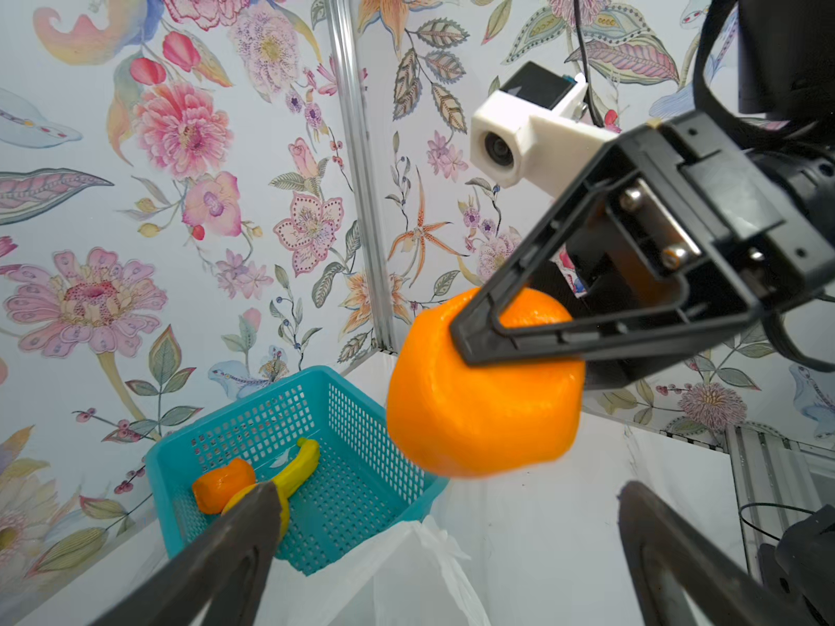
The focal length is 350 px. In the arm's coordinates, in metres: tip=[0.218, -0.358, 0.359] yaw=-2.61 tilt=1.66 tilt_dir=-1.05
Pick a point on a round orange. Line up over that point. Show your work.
Round orange: at (474, 412)
Where the gripper would land: below the picture
Gap right in the picture ≈ 0.009 m
Gap up in the picture ≈ 0.013 m
Picture right, in the arm's axes = (cos(yaw), sin(yaw)) = (cos(-2.61), sin(-2.61)) = (-0.862, -0.507)
Picture up, in the arm's axes = (-sin(yaw), cos(yaw)) = (0.507, -0.862)
Move = gap right * picture right + gap up * picture up = 0.009 * (-0.862, -0.507) + 0.013 * (0.507, -0.862) = (-0.001, -0.016) m
Goal = tip + move = (0.218, -0.358) + (-0.001, -0.016) = (0.217, -0.374) m
Length of the move = sqrt((-0.001)^2 + (-0.016)^2) = 0.016 m
Lined up to begin with (within 0.02 m)? 0.016 < 0.02, so yes
